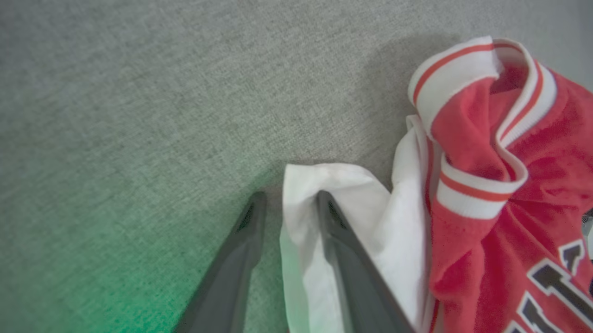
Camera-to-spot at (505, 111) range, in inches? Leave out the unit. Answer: 4
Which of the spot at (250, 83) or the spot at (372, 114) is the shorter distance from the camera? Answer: spot at (250, 83)
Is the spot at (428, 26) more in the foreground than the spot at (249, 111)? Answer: no
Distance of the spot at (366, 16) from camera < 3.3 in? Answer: no
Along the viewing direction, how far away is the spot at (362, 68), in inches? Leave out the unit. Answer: 4
